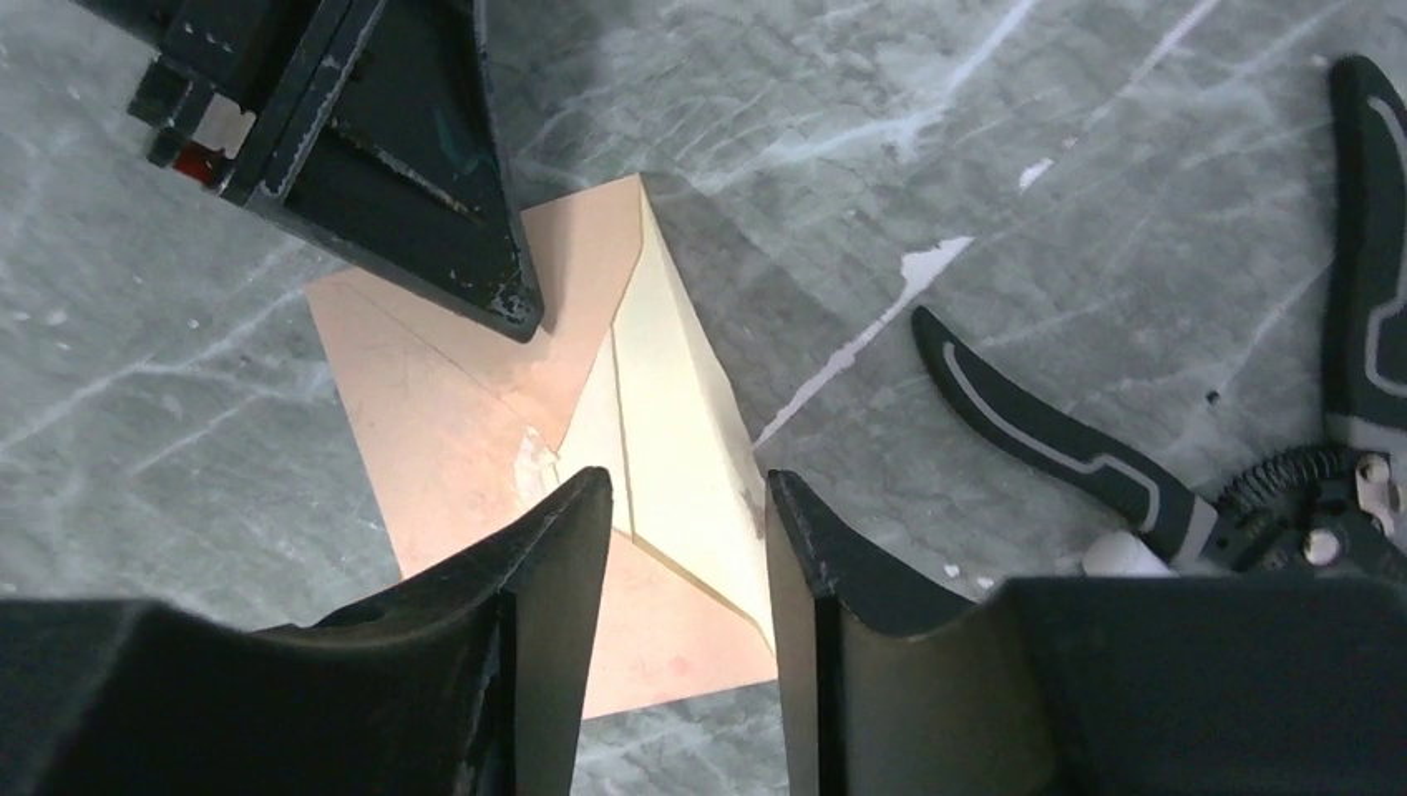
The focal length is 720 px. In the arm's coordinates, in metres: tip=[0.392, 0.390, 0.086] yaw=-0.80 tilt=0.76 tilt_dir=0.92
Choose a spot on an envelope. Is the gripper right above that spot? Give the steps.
Envelope: at (485, 413)
Going straight down, the gripper lands at: (729, 428)
Offset right in the picture ≈ -0.076 m
Offset up in the picture ≈ 0.003 m
Picture right, in the arm's axes = (cos(yaw), sin(yaw)) = (cos(-0.80), sin(-0.80)) = (0.697, -0.717)
Picture up, in the arm's axes = (-sin(yaw), cos(yaw)) = (0.717, 0.697)
Move = offset right × picture right + offset up × picture up = -0.076 × (0.697, -0.717) + 0.003 × (0.717, 0.697) = (-0.051, 0.057) m
Target = tip + move = (0.392, 0.390) + (-0.051, 0.057) = (0.341, 0.447) m
Distance to move = √((-0.051)² + 0.057²) = 0.076 m
Lined up (within 0.02 m)? 0.076 ≥ 0.02, so no
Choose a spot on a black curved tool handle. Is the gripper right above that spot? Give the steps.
Black curved tool handle: at (1364, 319)
Going straight down, the gripper lands at: (729, 428)
Offset right in the picture ≈ 0.169 m
Offset up in the picture ≈ 0.034 m
Picture right, in the arm's axes = (cos(yaw), sin(yaw)) = (cos(-0.80), sin(-0.80)) = (0.697, -0.717)
Picture up, in the arm's axes = (-sin(yaw), cos(yaw)) = (0.717, 0.697)
Move = offset right × picture right + offset up × picture up = 0.169 × (0.697, -0.717) + 0.034 × (0.717, 0.697) = (0.142, -0.097) m
Target = tip + move = (0.392, 0.390) + (0.142, -0.097) = (0.534, 0.293) m
Distance to move = √(0.142² + (-0.097)²) = 0.172 m
Lined up (within 0.02 m)? 0.172 ≥ 0.02, so no
